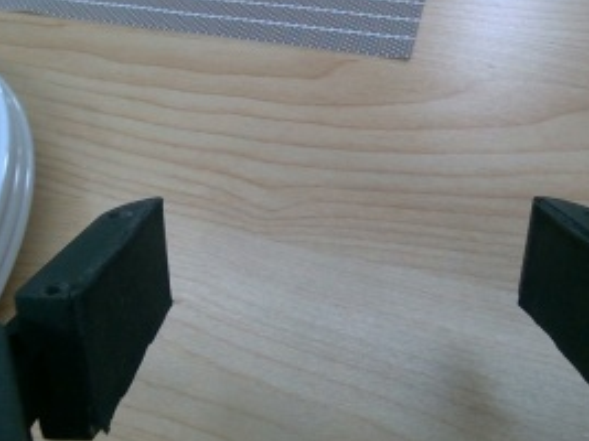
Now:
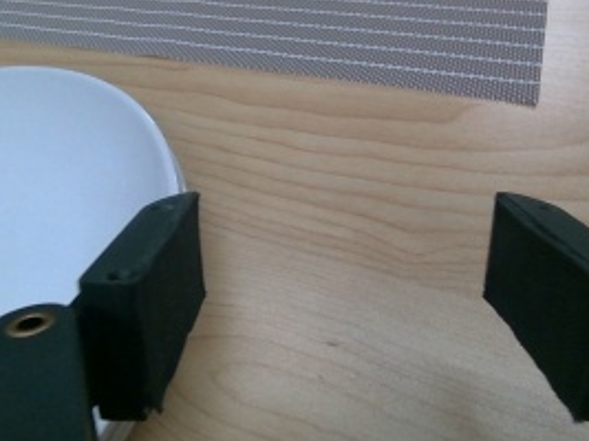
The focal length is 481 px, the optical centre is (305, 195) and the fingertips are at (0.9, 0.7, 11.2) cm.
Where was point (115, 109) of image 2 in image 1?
out of view
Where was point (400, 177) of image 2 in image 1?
[265, 133]
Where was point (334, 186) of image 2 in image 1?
[198, 144]
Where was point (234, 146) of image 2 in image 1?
[102, 105]
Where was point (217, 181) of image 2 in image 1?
[79, 141]
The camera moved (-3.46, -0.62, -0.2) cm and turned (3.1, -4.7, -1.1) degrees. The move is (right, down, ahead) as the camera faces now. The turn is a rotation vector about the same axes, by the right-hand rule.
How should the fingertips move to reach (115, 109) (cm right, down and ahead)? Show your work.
Same point in image 1: out of view, so can't triangulate
Depth by eye ≈ 18.0 cm
Right of the camera = (x − centre x) × depth ÷ focal length = (115 − 305) × 18.0 ÷ 481 = -7.1 cm
Down from the camera = (y − centre y) × depth ÷ focal length = (109 − 195) × 18.0 ÷ 481 = -3.2 cm
From the fingertips = (right, down, depth) − fingertips = (-7.1, -3.2, 18.0) − (0.9, 0.7, 11.2) = (-8.0, -3.9, 6.8) cm
Between the fingers? no
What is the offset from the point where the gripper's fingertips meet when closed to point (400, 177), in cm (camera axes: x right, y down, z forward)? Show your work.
Same point in image 1: (265, 133)
Lens distortion: small
Corrected for the turn = (265, 133) rotated by (-3.1, 4.7, 1.1) degrees = (306, 159)
Disparity in x = 306 − 400 = -94 px
Pixels from centre = 306 − 305 = 1 px
Depth = (focal length × move right − pixels from centre × move ahead) ÷ disparity = (481 × (-3.46) − 1 × (-0.2)) ÷ (-94) = (-1664.26 − (-0.2)) ÷ (-94) = -1664.06 ÷ (-94) = 17.7 cm
Right of the camera = (x − centre x) × depth ÷ focal length = (400 − 305) × 17.7 ÷ 481 = 3.5 cm
Down from the camera = (y − centre y) × depth ÷ focal length = (177 − 195) × 17.7 ÷ 481 = -0.7 cm
From the fingertips = (right, down, depth) − fingertips = (3.5, -0.7, 17.7) − (0.9, 0.7, 11.2) = (2.6, -1.4, 6.5) cm
Between the fingers? no
